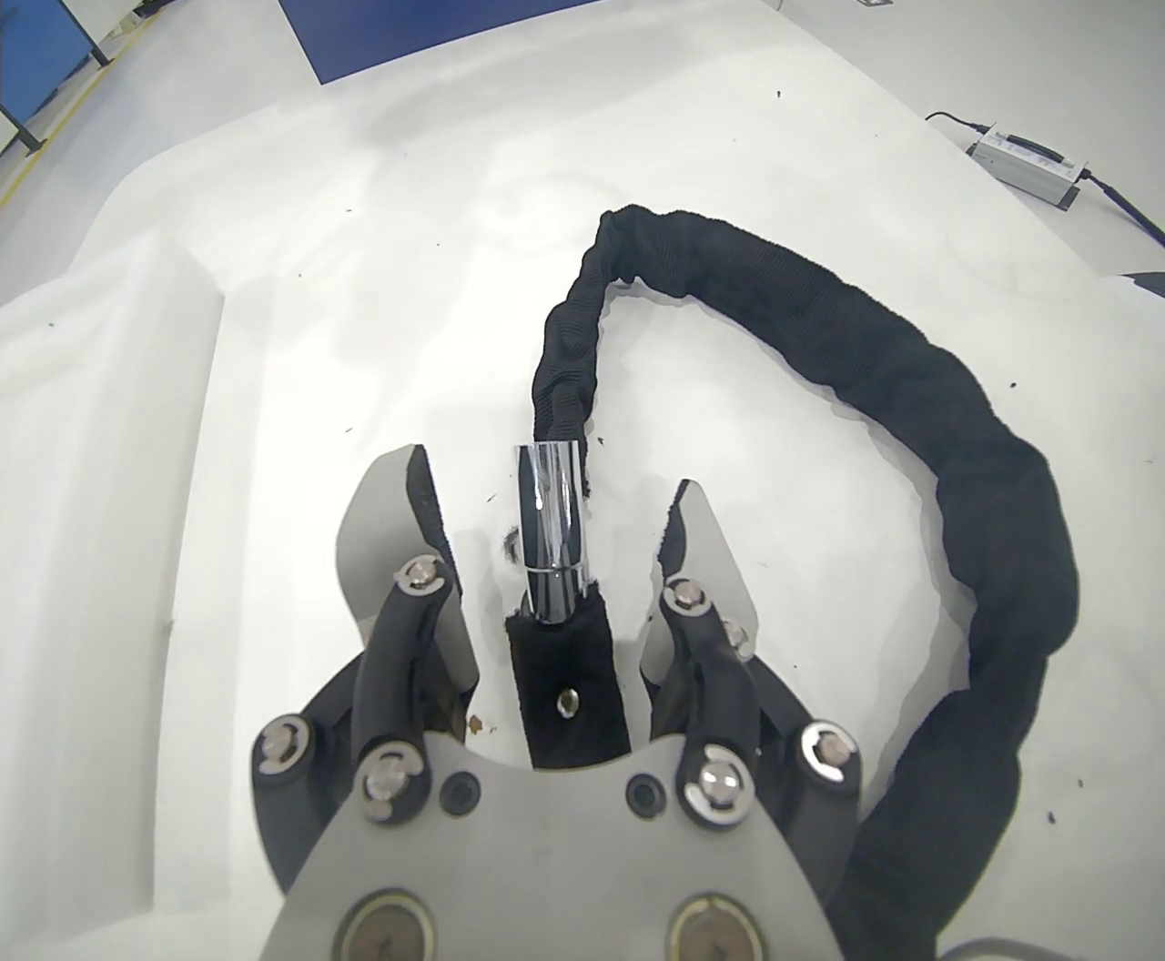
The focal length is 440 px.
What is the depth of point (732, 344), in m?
0.174
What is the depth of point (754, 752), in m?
0.064
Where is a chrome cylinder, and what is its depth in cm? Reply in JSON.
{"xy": [548, 465], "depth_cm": 11.7}
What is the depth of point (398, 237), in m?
0.244
